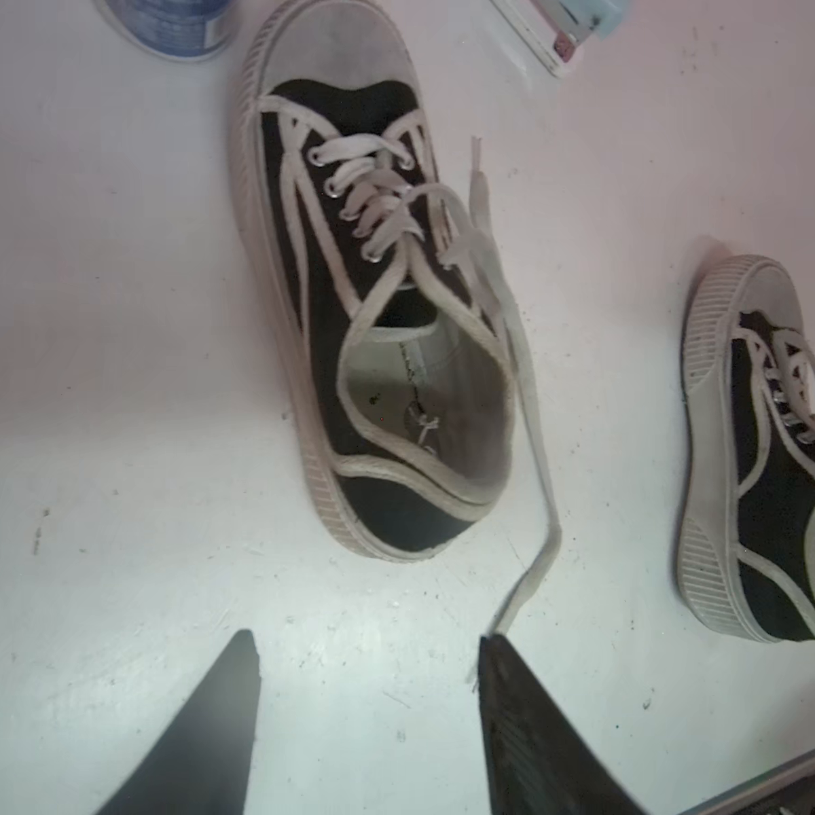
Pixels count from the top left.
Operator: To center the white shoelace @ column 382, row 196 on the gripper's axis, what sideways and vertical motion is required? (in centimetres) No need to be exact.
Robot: 1 cm right / 7 cm up
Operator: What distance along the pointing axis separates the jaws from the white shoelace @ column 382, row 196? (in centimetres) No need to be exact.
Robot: approximately 14 cm
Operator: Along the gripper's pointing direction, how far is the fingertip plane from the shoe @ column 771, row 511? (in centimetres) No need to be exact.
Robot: approximately 15 cm
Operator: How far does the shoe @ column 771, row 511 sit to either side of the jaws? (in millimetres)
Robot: 245 mm right
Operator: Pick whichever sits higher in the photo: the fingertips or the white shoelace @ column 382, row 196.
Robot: the white shoelace @ column 382, row 196
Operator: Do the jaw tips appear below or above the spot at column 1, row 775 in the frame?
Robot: above
